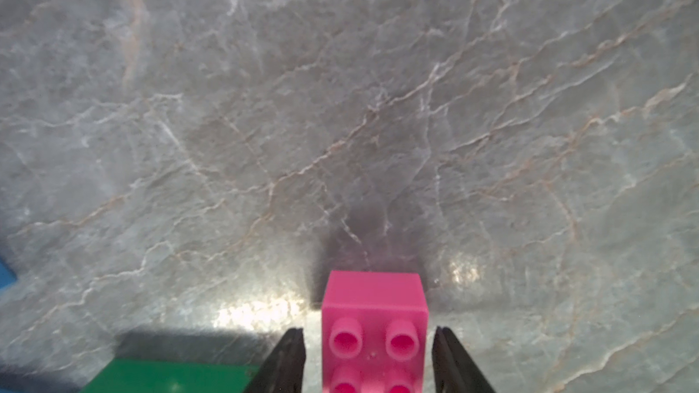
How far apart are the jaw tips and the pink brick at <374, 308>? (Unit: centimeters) About 1.9 cm straight-line.
